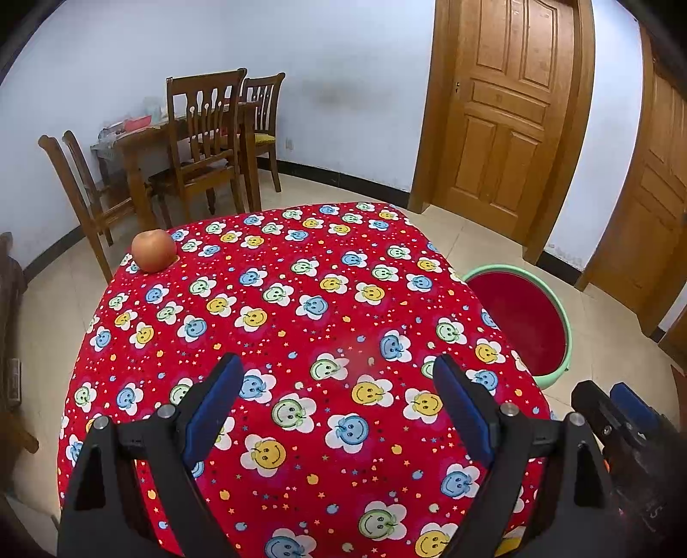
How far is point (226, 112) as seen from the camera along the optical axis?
99.7 centimetres

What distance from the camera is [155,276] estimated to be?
0.334m

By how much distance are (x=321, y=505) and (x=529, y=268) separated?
1728mm

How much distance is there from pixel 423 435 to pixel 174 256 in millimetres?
416

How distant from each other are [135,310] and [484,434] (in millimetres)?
391

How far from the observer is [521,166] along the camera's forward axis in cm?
130.1

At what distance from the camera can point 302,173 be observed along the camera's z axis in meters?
2.112

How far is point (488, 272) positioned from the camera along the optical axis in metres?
0.432

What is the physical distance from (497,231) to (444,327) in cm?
174.7

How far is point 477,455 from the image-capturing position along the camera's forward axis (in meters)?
0.061

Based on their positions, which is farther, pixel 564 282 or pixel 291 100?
pixel 291 100

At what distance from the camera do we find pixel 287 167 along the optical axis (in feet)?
7.060

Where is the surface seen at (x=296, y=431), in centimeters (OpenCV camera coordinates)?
(-3.7, 12.3, 19.5)

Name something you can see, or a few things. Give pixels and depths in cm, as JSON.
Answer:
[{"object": "apple", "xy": [153, 256], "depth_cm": 32.4}, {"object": "red tablecloth", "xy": [301, 326], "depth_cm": 28.3}, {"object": "bucket", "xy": [554, 309], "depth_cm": 36.4}]

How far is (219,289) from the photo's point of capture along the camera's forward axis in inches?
12.68

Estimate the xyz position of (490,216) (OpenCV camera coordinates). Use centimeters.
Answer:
(106.5, -48.5, 162.1)

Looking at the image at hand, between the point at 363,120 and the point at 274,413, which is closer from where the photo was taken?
the point at 274,413

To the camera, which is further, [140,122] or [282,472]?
[140,122]
